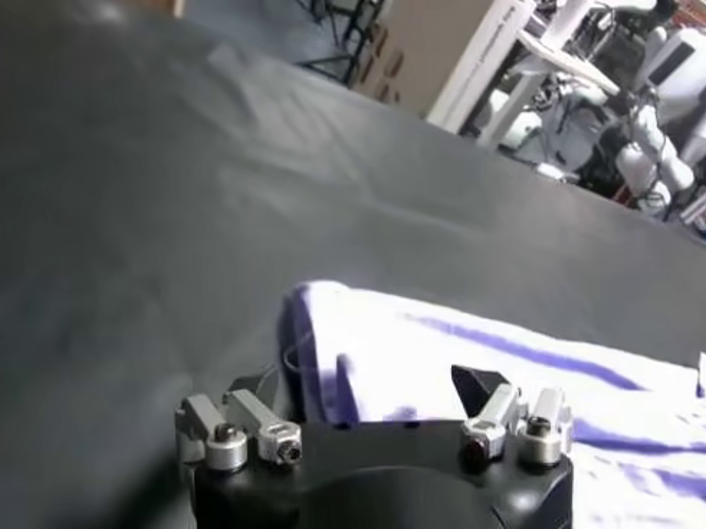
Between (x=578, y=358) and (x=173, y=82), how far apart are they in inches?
15.26

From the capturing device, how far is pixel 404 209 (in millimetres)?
418

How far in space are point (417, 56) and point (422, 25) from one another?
0.10 meters

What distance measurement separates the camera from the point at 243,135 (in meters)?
0.39

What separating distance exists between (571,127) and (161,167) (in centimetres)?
427.4

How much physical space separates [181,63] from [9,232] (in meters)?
0.24

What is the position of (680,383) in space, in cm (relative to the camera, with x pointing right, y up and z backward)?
(28.3, -10.2, -40.5)

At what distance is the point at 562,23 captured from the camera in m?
1.27

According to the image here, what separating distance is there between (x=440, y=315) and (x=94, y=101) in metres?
0.28

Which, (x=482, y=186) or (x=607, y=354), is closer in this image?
(x=607, y=354)

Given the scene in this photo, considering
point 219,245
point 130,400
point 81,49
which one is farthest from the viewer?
point 81,49

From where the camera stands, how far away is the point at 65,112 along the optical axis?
311mm

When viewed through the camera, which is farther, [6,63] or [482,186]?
[482,186]

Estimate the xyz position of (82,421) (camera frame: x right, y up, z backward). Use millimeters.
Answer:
(-112, -65, -193)

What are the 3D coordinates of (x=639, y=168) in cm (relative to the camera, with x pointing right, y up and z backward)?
(117.3, 39.1, -193.1)

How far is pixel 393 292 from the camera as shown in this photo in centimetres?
33.6

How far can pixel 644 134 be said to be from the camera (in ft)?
5.33

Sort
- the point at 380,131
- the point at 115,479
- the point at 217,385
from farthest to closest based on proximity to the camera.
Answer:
the point at 380,131 → the point at 217,385 → the point at 115,479

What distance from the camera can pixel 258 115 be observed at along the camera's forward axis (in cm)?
41.5

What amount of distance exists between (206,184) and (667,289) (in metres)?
0.54

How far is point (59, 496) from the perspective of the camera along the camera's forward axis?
0.568ft

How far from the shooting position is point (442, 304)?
353mm
